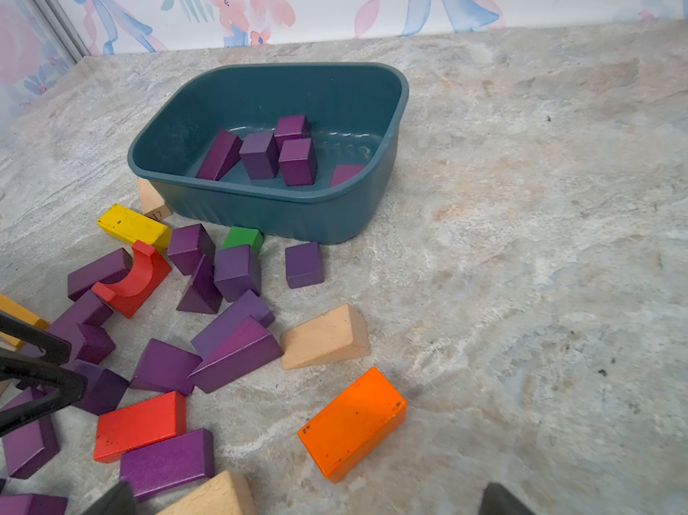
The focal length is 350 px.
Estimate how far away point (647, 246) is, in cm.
27.1
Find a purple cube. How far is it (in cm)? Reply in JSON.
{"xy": [298, 158], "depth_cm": 34.8}
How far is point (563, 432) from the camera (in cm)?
22.2
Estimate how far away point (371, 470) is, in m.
0.232
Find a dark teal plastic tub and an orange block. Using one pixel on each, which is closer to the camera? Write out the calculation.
Dark teal plastic tub: pixel (350, 98), depth ≈ 34.9 cm
Orange block: pixel (343, 433), depth ≈ 22.1 cm
Compare the depths: 22.1 < 34.9
Closer to the camera: orange block
